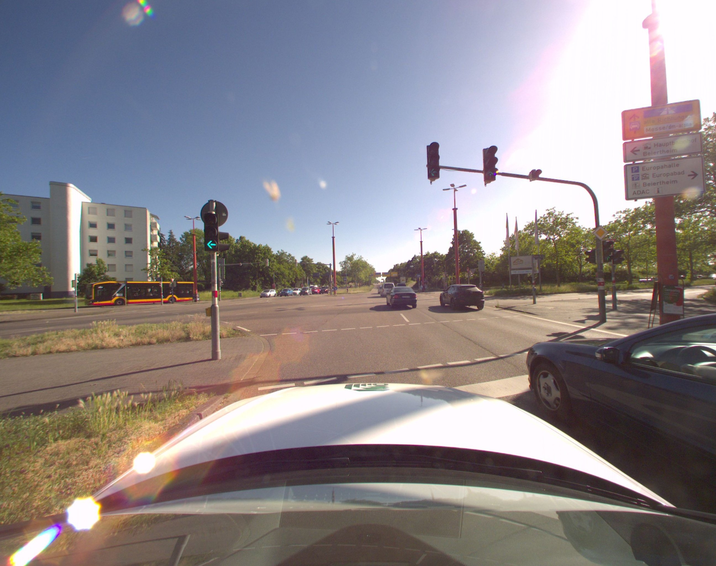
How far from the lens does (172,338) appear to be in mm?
8424

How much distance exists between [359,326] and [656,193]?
10.6 metres

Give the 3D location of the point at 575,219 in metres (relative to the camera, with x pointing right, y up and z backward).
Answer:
(25.79, 7.49, -32.58)

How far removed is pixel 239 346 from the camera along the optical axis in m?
7.24

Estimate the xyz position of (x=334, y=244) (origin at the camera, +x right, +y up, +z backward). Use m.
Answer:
(-5.12, 6.52, -47.47)

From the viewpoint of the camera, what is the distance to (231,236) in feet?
261

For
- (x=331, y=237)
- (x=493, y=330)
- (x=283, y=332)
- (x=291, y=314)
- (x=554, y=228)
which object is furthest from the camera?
(x=331, y=237)

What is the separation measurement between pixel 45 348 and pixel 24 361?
1185mm

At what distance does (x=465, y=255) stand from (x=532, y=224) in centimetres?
2390

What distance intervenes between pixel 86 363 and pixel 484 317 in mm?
13325

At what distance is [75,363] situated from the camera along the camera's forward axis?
594 centimetres

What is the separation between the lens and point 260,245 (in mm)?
66552

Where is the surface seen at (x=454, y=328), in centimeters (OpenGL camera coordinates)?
(321, -163, -937)

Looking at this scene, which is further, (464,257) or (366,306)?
(464,257)

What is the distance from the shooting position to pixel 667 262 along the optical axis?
2778 inches

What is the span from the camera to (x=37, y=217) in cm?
4895

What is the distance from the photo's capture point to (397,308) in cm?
1753

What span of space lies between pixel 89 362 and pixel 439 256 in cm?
7050

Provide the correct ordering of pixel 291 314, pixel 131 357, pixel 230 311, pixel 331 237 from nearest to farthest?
pixel 131 357, pixel 291 314, pixel 230 311, pixel 331 237

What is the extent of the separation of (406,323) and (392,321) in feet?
2.95

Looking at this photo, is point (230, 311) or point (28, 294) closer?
point (230, 311)

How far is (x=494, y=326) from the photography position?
9.57m

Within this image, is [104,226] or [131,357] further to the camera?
[104,226]
